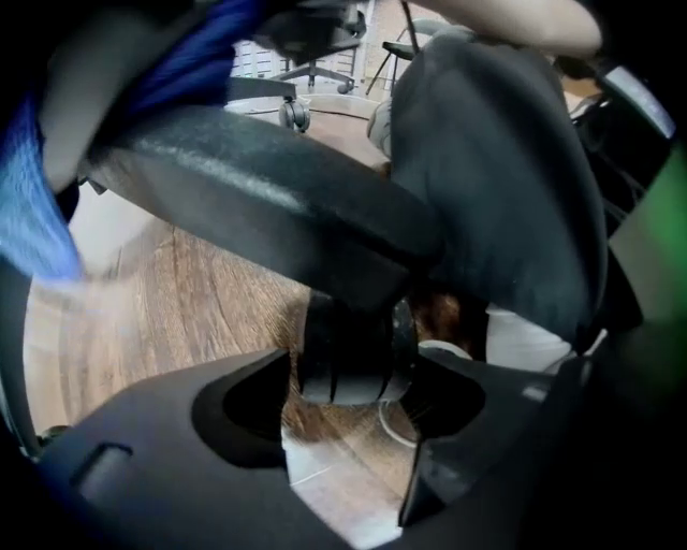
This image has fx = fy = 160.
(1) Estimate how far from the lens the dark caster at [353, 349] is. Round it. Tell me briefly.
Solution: It's 6 centimeters away.
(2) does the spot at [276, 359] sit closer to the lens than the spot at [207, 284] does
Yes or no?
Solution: yes
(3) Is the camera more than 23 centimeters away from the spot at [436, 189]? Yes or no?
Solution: no
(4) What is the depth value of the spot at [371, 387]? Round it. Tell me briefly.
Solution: Approximately 7 centimeters.
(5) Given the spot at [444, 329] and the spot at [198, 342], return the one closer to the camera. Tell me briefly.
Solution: Should be the spot at [198, 342].
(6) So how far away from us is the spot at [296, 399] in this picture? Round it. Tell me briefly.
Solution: Maybe 9 centimeters.
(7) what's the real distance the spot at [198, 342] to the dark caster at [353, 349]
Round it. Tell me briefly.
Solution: roughly 13 centimeters
